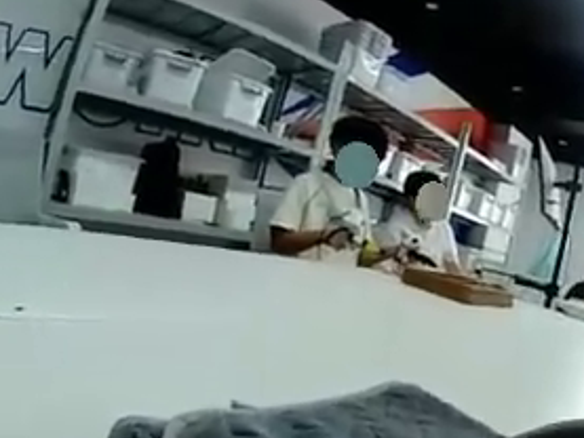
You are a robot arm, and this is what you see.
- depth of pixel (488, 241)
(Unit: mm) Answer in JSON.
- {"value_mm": 4512}
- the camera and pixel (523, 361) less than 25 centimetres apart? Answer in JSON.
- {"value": false}
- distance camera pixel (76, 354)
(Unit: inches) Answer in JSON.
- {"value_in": 12.5}
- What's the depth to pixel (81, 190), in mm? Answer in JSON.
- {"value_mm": 2099}
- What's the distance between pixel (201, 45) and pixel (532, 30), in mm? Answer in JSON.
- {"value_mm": 2529}
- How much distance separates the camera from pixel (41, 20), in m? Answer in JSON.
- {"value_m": 2.148}
